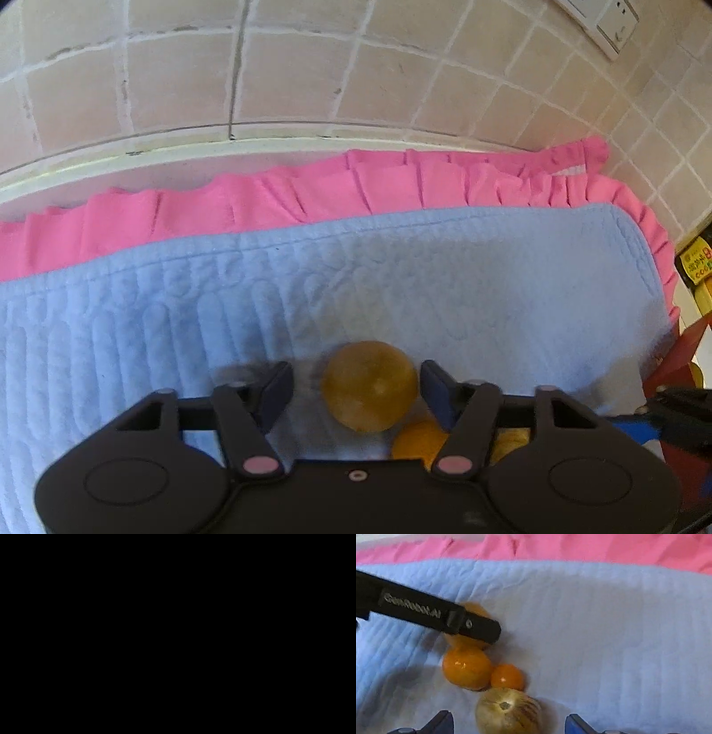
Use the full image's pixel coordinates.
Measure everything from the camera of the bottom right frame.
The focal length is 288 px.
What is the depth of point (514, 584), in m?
0.288
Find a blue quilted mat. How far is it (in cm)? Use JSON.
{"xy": [642, 646], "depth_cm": 21.8}
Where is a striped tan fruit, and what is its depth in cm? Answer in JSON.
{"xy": [509, 725], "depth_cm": 13.1}
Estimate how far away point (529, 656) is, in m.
0.234
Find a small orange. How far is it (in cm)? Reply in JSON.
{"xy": [507, 677], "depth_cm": 20.7}
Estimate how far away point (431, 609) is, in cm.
17.1
